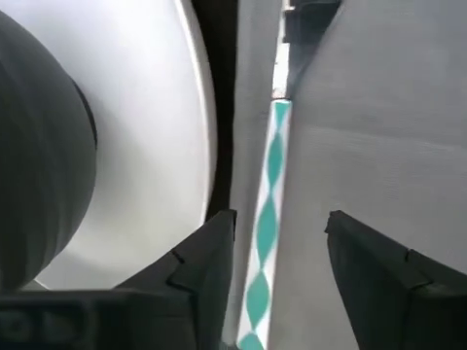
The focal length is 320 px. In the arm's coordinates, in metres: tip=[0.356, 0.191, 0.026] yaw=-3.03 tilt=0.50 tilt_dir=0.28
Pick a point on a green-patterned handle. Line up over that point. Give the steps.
Green-patterned handle: pixel (266, 228)
Going straight down, the gripper lands at: (312, 197)
Gap right in the picture ≈ -0.018 m
Gap up in the picture ≈ -0.018 m
Picture right, in the arm's axes = (cos(yaw), sin(yaw)) = (cos(-3.03), sin(-3.03)) = (-0.994, -0.111)
Picture up, in the arm's axes = (-sin(yaw), cos(yaw)) = (0.111, -0.994)
Move = gap right × picture right + gap up × picture up = -0.018 × (-0.994, -0.111) + (-0.018) × (0.111, -0.994) = (0.016, 0.020) m
Goal = tip + move = (0.356, 0.191) + (0.016, 0.020) = (0.372, 0.211) m
Length of the move = √(0.016² + 0.020²) = 0.026 m
Lined up before moving (within 0.02 m)? 0.026 ≥ 0.02, so no
